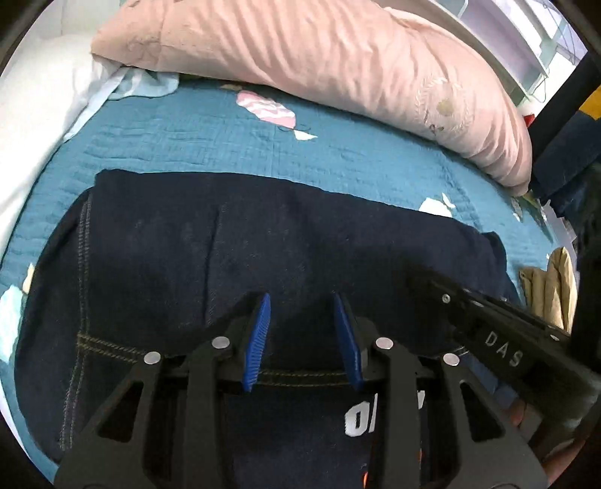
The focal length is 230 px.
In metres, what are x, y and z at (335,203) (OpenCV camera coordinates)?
(0.028, -0.033, 0.172)

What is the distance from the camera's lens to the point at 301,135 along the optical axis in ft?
0.893

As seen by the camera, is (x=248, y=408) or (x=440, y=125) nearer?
(x=248, y=408)

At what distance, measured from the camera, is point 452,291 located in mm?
127

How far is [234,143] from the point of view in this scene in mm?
236

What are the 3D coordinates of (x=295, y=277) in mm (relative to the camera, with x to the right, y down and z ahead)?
(-2, 17, 138)

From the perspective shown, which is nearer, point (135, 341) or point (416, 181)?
point (135, 341)

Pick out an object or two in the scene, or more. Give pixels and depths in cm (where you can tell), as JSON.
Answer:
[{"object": "long pink pillow", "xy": [319, 56], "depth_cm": 21.9}, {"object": "tan garment", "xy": [552, 289]}, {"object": "dark navy denim garment", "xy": [263, 233], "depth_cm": 14.6}, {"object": "teal bedspread", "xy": [225, 143], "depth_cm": 23.3}]

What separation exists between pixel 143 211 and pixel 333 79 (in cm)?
26.6

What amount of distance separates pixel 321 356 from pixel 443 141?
1.272ft

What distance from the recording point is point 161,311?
0.361ft

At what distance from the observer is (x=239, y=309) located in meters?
0.121

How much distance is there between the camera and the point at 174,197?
0.463 ft

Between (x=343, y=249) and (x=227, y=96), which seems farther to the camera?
(x=227, y=96)

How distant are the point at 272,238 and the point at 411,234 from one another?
118mm

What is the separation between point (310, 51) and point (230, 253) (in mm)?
265

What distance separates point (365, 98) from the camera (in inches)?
10.20

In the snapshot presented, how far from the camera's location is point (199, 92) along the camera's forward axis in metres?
0.268
